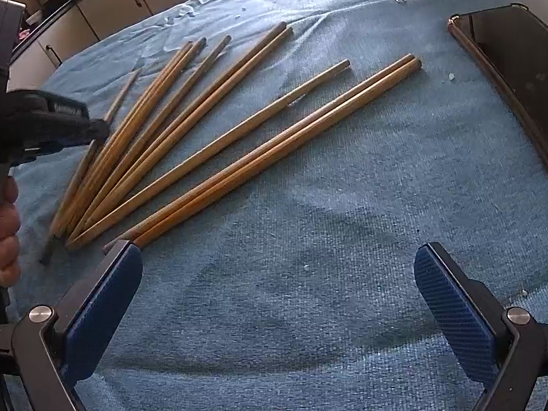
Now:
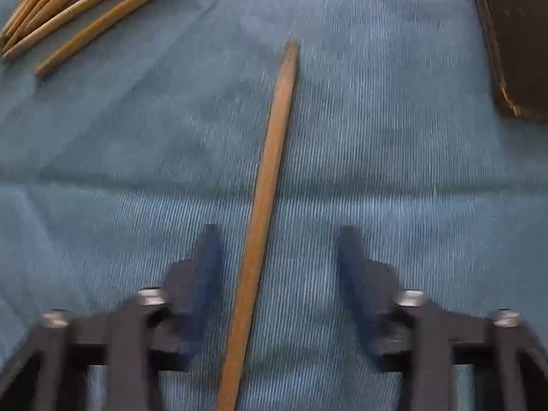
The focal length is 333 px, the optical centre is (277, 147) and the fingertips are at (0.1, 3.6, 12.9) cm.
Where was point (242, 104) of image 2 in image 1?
[311, 270]
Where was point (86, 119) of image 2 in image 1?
[156, 309]
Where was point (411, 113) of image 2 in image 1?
[478, 227]
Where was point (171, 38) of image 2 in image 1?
[228, 224]
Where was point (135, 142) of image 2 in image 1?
[210, 324]
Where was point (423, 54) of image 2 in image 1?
[471, 166]
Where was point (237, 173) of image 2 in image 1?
[321, 337]
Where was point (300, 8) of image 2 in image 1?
[343, 165]
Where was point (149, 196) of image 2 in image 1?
[231, 374]
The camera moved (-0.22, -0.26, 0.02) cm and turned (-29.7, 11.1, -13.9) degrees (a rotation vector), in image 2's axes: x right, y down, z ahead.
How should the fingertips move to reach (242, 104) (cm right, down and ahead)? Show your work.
Match in image 1: (311, 270)
Lens distortion: too large to triangulate
Depth by eye ≈ 14.5 cm
Right of the camera = (x − centre x) × depth ÷ focal length = (242 − 277) × 14.5 ÷ 333 = -1.5 cm
Down from the camera = (y − centre y) × depth ÷ focal length = (104 − 147) × 14.5 ÷ 333 = -1.9 cm
Offset = (right, down, depth) − fingertips = (-1.5, -1.9, 14.5) − (0.1, 3.6, 12.9) = (-1.6, -5.5, 1.6) cm
Would closing now pinch that exact spot? no
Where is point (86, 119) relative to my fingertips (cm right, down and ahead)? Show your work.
Match in image 1: (156, 309)
Lens distortion: too large to triangulate
Depth by eye ≈ 14.6 cm
Right of the camera ≈ -9.5 cm
Down from the camera ≈ -1.4 cm
Offset = (right, down, depth) − fingertips = (-9.5, -1.4, 14.6) − (0.1, 3.6, 12.9) = (-9.6, -5.0, 1.7) cm
Would closing now pinch that exact spot? no
